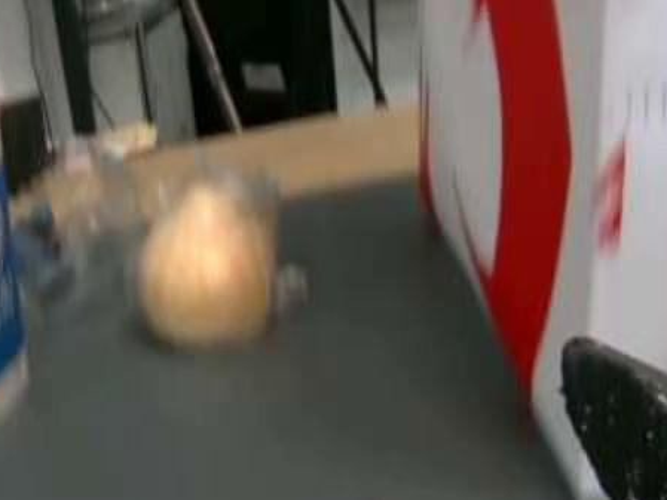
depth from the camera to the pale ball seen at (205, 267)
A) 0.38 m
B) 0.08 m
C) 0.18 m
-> A
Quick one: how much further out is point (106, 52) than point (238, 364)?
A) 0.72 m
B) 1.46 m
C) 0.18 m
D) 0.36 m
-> B
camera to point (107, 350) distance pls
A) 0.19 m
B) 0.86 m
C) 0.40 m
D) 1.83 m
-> C
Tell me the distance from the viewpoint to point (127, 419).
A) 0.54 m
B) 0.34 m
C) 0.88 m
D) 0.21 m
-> B
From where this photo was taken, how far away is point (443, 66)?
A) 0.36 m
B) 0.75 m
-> A
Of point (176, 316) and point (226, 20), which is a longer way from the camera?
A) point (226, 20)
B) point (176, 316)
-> A
